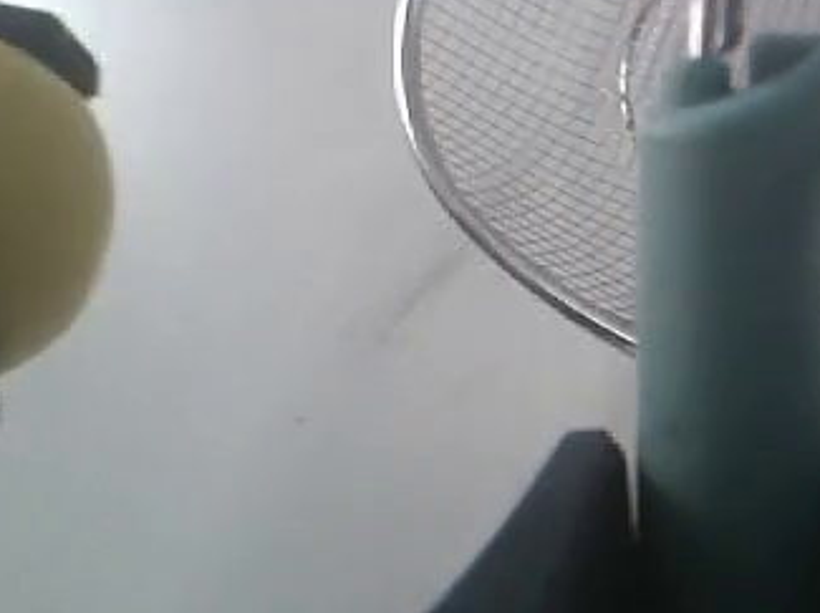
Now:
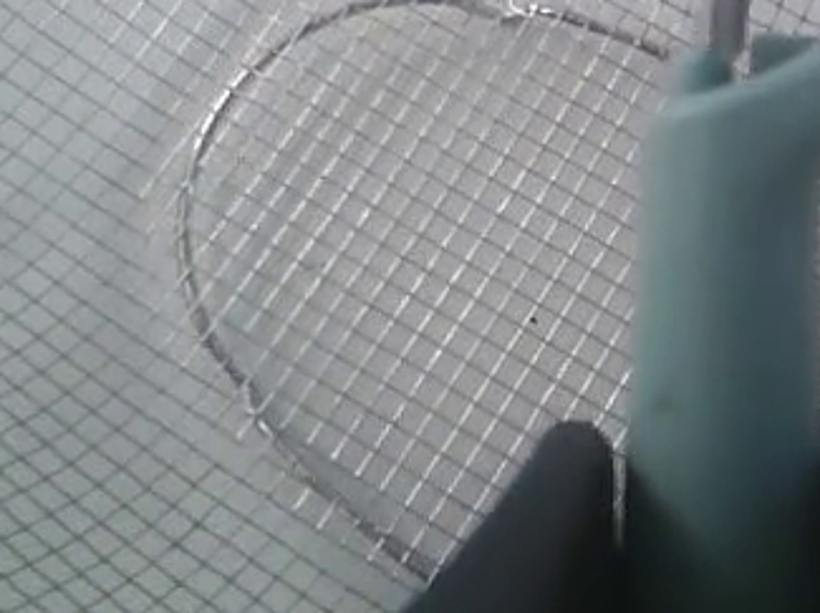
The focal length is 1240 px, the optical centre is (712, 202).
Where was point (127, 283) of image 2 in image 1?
[604, 144]
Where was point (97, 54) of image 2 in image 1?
[558, 11]
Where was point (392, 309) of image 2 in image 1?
hidden
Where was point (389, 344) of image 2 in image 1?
hidden
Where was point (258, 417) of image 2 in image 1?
hidden
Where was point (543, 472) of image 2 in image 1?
on the gripper
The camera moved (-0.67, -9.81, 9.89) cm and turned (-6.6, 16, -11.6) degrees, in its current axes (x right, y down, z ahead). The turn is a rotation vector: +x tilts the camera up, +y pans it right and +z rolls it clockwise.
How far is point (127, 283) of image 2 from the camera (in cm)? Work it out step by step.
Same point in image 1: (604, 144)
Lens distortion: small
With the camera's turn undone = (604, 144) rotated by (6.6, -16, 11.6) degrees = (265, -68)
Shift in y = -68 - 283 = -351 px
Pixels from centre = -68 - 202 = -270 px
Depth = (focal length · move down - pixels from centre · move ahead) / shift = (1240 · (-9.81) - (-270) · 9.89) / (-351) = (-12164.4 - (-2670.3)) / (-351) = -9494.1 / (-351) = 27.0 cm
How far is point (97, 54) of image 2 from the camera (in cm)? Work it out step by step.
Same point in image 1: (558, 11)
Lens distortion: small
With the camera's turn undone = (558, 11) rotated by (6.6, -16, 11.6) degrees = (239, -226)
Shift in y = -226 - 54 = -280 px
Pixels from centre = -226 - 202 = -428 px
Depth = (focal length · move down - pixels from centre · move ahead) / shift = (1240 · (-9.81) - (-428) · 9.89) / (-280) = (-12164.4 - (-4232.92)) / (-280) = -7931.48 / (-280) = 28.3 cm
